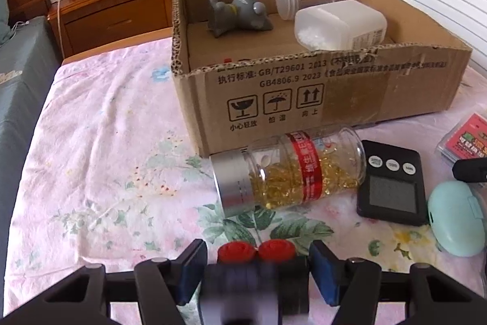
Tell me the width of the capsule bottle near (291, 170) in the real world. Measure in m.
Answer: About 0.043 metres
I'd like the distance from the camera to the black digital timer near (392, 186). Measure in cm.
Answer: About 20.1 centimetres
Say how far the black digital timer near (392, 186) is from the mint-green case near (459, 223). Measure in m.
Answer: About 0.056 metres
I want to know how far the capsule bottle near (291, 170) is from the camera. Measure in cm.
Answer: About 17.1 centimetres
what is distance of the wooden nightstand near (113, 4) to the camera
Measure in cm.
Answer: About 83.0 centimetres
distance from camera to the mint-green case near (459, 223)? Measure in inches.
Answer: About 6.5 inches
